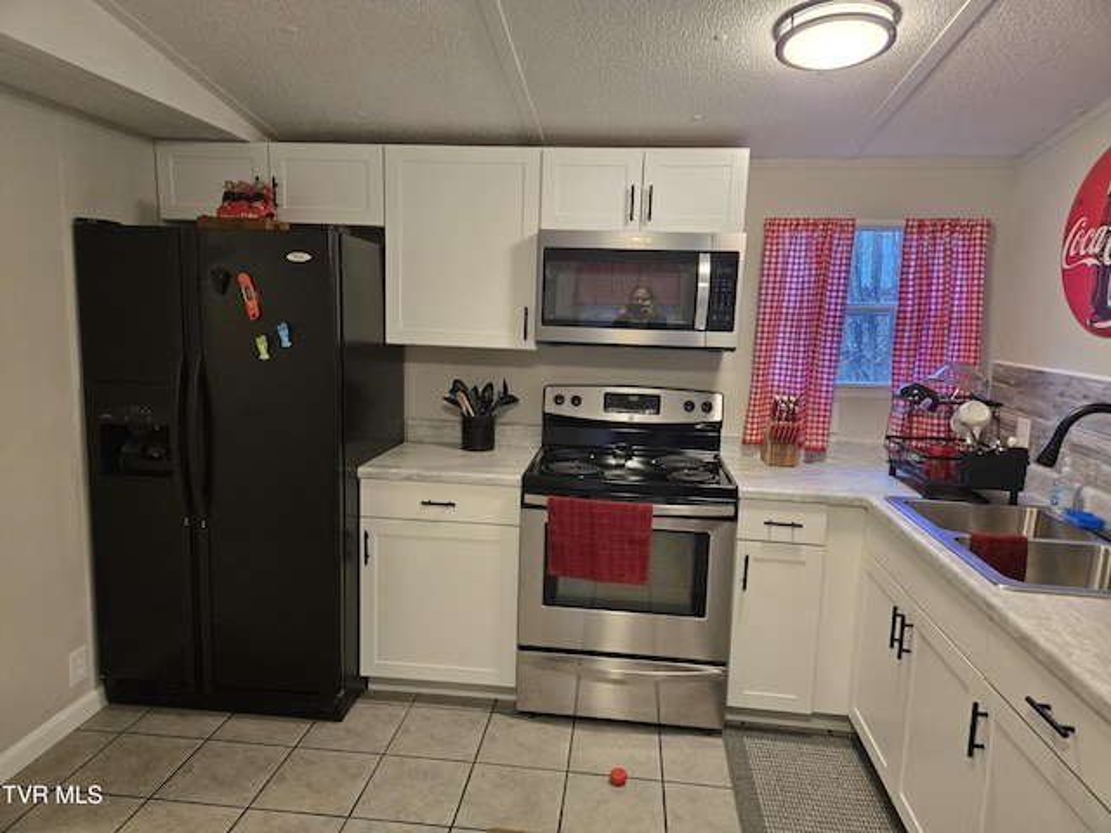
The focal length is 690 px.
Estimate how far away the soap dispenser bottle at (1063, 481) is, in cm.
213.5
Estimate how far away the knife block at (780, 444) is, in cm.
273.8
